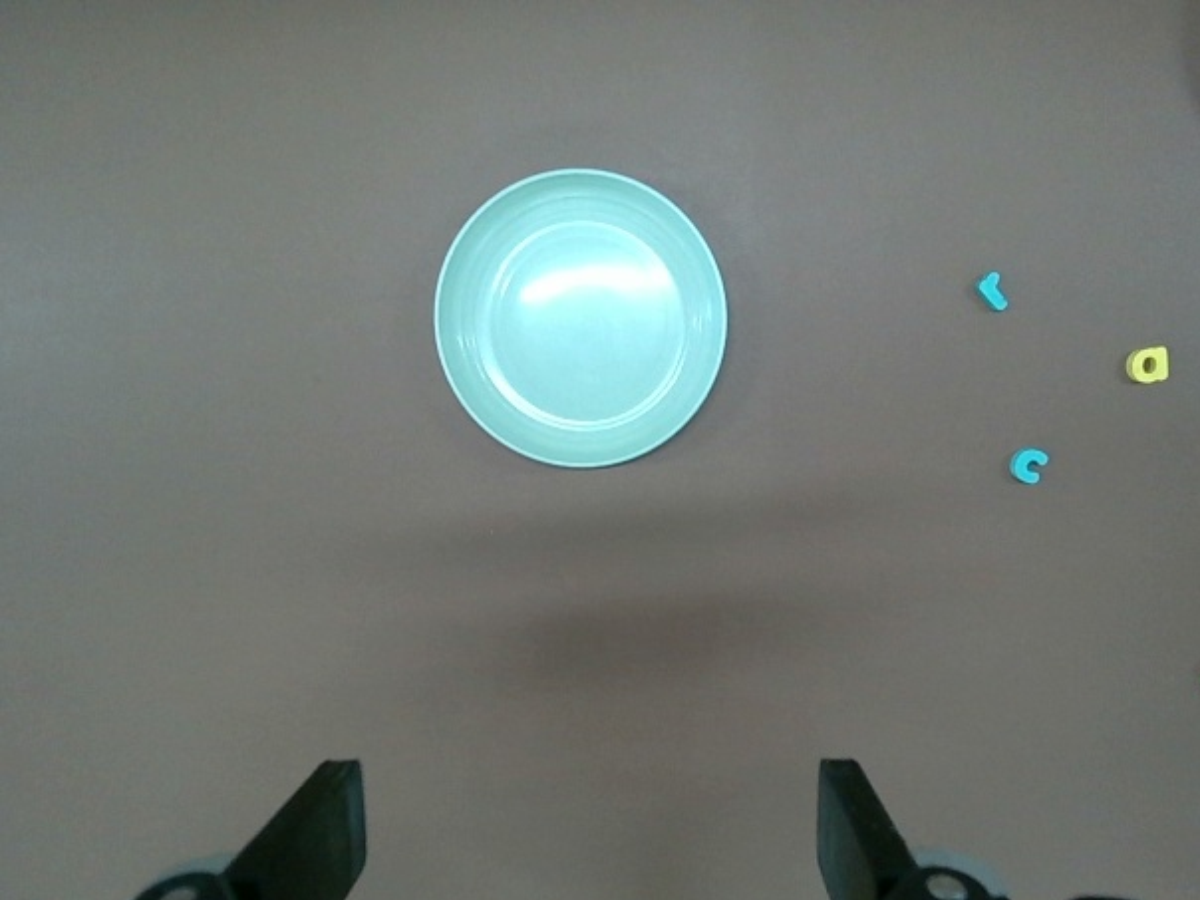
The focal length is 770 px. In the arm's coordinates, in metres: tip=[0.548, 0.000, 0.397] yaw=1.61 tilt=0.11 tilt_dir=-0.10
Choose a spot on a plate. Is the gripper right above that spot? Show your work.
Plate: at (581, 289)
Spot straight below the gripper: (635, 463)
Gap right in the image ~ -0.035 m
Gap up in the image ~ 0.123 m
Image right, in the arm's axes = (cos(yaw), sin(yaw)) = (cos(1.61), sin(1.61)) = (-0.039, 0.999)
Image up, in the arm's axes = (-sin(yaw), cos(yaw)) = (-0.999, -0.039)
Move = gap right * image right + gap up * image up = -0.035 * (-0.039, 0.999) + 0.123 * (-0.999, -0.039) = (-0.122, -0.040) m
New position = tip + move = (0.548, 0.000) + (-0.122, -0.040) = (0.426, -0.040) m
Distance to move = sqrt((-0.122)**2 + (-0.040)**2) = 0.128 m
Lined up (within 0.02 m)? 0.128 >= 0.02, so no
